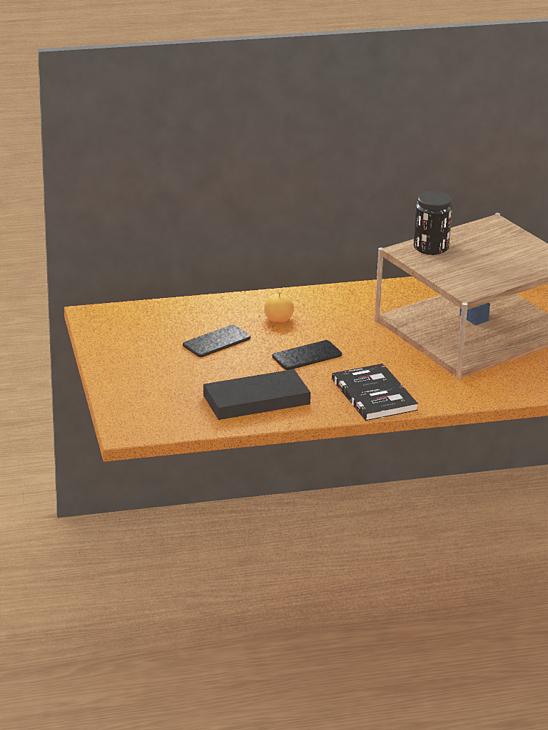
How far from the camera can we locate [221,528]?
4.988m

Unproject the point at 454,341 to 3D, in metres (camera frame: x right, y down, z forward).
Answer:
(0.400, -0.053, 4.309)

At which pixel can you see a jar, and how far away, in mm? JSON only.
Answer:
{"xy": [432, 222], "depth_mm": 4250}

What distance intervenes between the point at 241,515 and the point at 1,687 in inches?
34.67

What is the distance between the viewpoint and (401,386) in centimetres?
413.7

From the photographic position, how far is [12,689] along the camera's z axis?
174.33 inches

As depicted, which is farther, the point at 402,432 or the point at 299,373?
the point at 402,432

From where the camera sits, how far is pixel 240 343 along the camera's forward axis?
4.310 meters

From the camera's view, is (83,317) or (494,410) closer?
(494,410)

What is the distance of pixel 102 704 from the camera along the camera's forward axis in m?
4.391

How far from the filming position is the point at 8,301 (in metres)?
5.995

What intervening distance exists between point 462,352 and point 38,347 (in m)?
1.937

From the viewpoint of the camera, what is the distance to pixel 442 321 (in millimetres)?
4385

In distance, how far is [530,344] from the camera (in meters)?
4.303

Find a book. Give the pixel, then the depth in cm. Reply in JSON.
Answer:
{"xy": [374, 391], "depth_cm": 411.4}

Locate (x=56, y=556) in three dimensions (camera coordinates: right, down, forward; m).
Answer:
(-0.545, 0.481, 4.869)

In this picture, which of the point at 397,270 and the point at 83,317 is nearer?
the point at 83,317

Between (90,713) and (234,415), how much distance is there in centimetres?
82.0

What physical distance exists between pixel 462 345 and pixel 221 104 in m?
0.855
